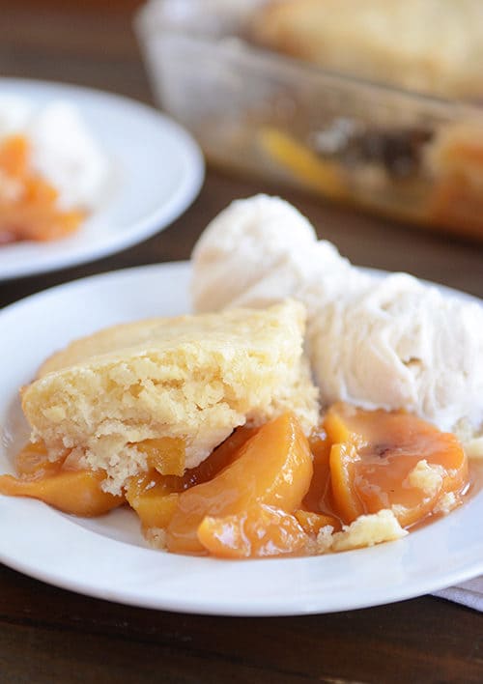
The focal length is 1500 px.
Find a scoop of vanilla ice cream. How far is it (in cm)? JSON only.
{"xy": [259, 256], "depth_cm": 57.5}
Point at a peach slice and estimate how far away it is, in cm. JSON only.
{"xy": [246, 482], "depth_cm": 48.1}
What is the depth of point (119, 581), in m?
0.45
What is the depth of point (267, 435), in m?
0.50
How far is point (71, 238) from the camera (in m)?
0.70
